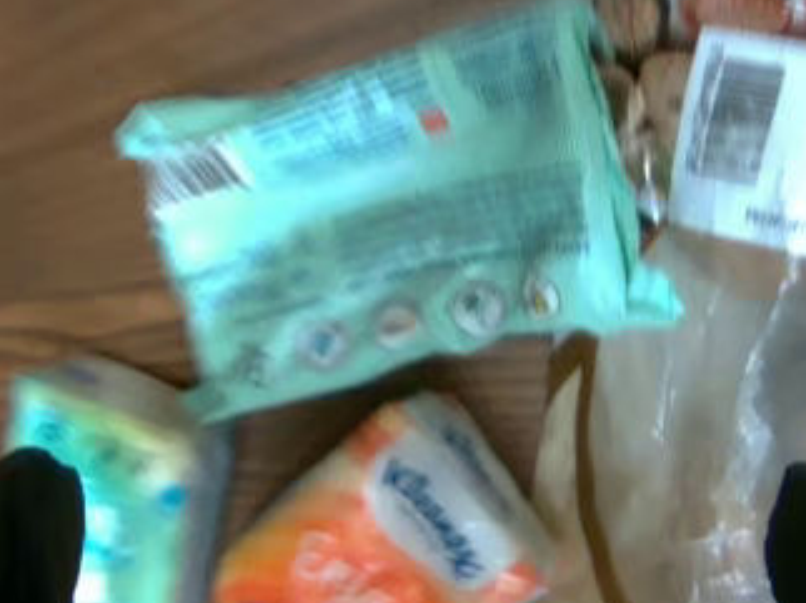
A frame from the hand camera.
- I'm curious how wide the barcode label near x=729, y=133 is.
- about 0.012 m
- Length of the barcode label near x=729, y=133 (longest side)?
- about 0.023 m
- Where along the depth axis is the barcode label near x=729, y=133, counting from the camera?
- about 0.157 m
